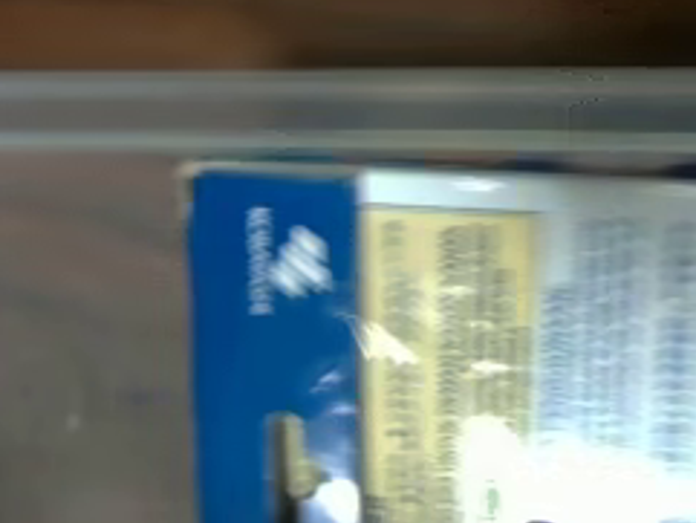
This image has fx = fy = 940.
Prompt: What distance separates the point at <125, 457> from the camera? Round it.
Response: I'd estimate 21 centimetres.

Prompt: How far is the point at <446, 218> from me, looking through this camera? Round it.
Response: Estimated at 14 centimetres.

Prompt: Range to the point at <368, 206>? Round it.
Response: About 14 centimetres.

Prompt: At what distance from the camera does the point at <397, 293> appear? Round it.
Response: Depth: 14 centimetres.

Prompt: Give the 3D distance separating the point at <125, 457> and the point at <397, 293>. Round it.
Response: 9 centimetres or so.

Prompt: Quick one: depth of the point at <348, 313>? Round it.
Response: It's 15 centimetres away.

